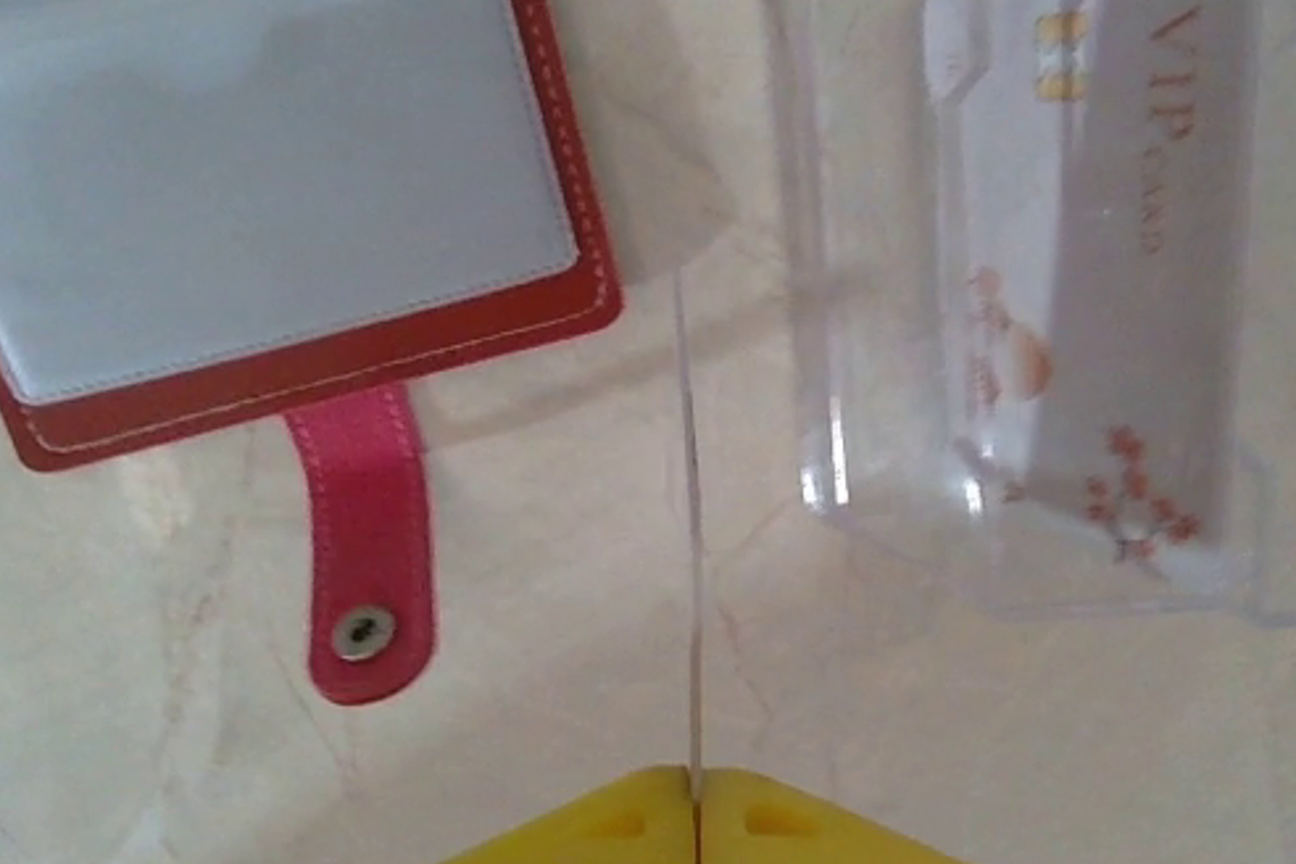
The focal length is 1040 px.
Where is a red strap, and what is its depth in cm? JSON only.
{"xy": [362, 446], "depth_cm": 18.1}
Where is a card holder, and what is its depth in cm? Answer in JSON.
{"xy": [238, 159], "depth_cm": 15.8}
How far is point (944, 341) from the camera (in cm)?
18.7
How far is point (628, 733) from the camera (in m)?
0.210
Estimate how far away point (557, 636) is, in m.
0.201
